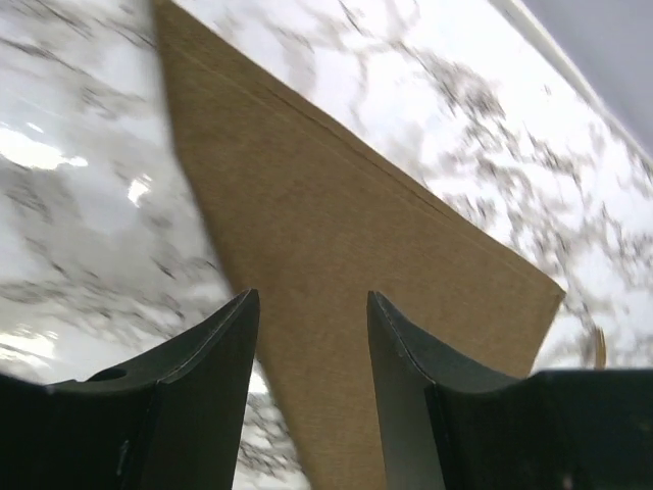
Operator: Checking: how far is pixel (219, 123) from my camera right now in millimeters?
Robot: 240 millimeters.
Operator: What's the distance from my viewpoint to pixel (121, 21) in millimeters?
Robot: 209 millimeters.
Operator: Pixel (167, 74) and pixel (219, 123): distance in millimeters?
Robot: 38 millimeters.
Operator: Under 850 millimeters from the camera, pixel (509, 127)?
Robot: Yes.
